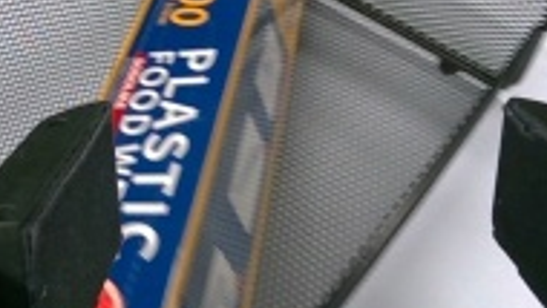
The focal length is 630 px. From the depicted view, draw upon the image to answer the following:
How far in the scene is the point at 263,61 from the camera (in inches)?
9.34

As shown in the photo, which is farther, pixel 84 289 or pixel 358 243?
pixel 358 243

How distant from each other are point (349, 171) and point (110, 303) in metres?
0.154

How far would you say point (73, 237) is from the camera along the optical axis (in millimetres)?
78

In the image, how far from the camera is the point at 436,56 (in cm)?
31.7

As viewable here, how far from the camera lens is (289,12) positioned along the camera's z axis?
0.276m

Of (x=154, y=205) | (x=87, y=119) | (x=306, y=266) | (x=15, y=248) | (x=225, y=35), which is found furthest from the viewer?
(x=306, y=266)

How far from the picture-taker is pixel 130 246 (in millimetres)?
172

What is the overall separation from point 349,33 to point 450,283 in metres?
0.136

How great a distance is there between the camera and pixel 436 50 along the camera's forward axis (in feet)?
1.015

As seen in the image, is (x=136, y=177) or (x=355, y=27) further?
(x=355, y=27)

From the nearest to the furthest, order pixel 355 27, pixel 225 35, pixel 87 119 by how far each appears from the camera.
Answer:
pixel 87 119 < pixel 225 35 < pixel 355 27

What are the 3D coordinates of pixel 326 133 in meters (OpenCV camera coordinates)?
(0.025, -0.010, 0.301)

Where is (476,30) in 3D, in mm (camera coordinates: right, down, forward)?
(92, -57, 284)

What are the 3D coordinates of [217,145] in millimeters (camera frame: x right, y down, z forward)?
(-17, -3, 193)

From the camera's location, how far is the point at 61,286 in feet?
0.249

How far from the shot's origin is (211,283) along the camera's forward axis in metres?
0.185

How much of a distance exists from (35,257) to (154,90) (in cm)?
14.5

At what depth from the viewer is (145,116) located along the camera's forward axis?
0.201m

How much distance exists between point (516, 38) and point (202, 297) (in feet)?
0.590

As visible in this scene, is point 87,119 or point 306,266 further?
point 306,266

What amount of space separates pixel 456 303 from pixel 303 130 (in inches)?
3.99

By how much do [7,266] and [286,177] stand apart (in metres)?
0.227
